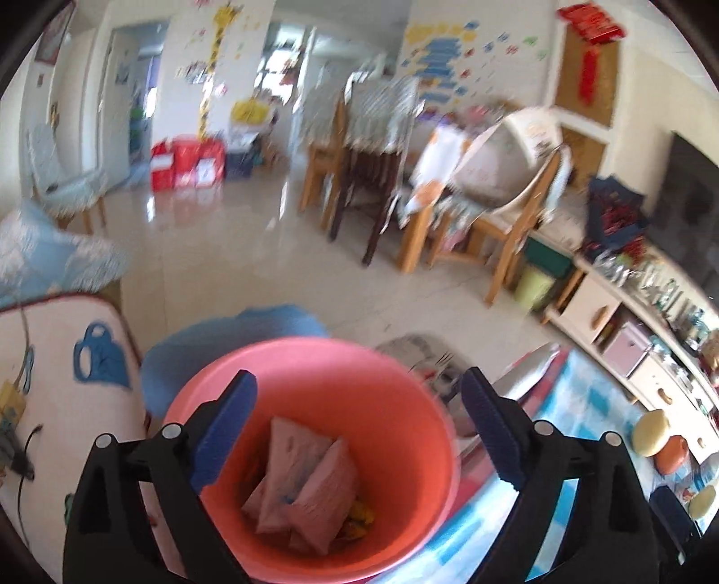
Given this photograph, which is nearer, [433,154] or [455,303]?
[433,154]

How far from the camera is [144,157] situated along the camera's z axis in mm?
2039

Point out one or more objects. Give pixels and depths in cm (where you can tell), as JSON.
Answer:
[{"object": "pink bucket", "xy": [405, 404], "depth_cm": 24.0}, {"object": "orange fruit", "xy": [672, 456]}, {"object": "blue stool", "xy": [243, 333], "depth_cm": 29.3}, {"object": "pale fruit", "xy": [652, 438]}]

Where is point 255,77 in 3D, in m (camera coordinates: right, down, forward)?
(-1.171, -2.438, 2.179)

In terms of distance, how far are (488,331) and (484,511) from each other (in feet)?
3.750

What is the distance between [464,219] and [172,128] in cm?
287.7

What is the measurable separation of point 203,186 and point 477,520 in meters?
2.929

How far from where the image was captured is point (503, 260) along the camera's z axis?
4.111ft

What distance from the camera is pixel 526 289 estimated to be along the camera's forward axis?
4.637 feet

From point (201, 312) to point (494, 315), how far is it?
1378 millimetres

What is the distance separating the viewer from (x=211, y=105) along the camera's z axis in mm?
2069

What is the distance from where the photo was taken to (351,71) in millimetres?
3617

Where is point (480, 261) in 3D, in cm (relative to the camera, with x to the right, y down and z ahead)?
(82.4, -25.2, 178.8)

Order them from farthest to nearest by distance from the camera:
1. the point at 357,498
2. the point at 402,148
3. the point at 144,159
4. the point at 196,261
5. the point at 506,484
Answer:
the point at 144,159 → the point at 196,261 → the point at 402,148 → the point at 357,498 → the point at 506,484

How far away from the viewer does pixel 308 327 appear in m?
0.349

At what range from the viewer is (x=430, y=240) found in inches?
62.69

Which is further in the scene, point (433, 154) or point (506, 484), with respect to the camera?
point (433, 154)

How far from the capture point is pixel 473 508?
6.96 inches
